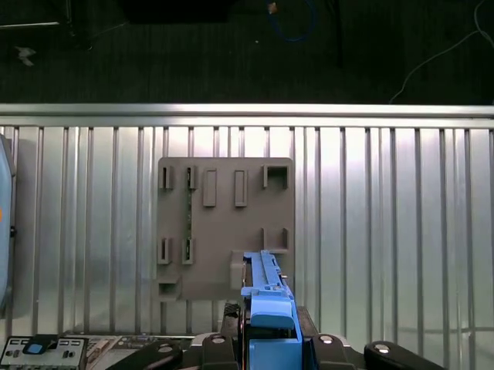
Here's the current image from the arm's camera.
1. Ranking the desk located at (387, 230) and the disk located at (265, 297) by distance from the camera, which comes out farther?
desk
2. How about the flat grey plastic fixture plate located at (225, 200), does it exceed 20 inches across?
No
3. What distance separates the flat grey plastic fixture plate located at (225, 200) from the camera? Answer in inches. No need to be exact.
18
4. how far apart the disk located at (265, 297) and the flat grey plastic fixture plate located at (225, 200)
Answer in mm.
331
